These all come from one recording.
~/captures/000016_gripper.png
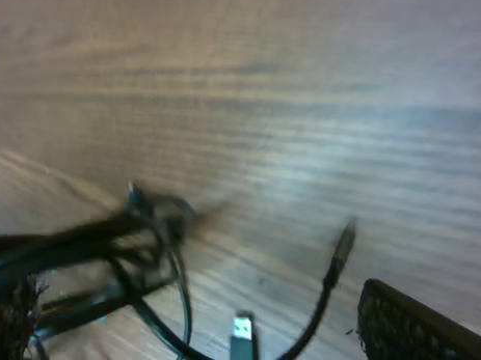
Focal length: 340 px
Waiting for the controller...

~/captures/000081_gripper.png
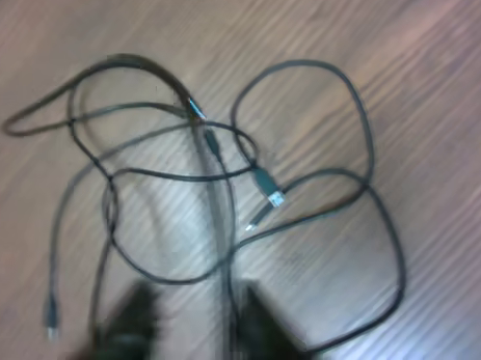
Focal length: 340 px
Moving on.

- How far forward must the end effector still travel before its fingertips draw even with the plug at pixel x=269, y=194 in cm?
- Approx. 22.7 cm.
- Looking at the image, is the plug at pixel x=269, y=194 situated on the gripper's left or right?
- For the plug at pixel x=269, y=194, it's right.
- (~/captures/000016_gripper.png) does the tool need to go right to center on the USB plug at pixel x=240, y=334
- yes
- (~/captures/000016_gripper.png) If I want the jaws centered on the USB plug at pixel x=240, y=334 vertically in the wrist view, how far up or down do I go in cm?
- That's 12.0 cm down, gripper frame.
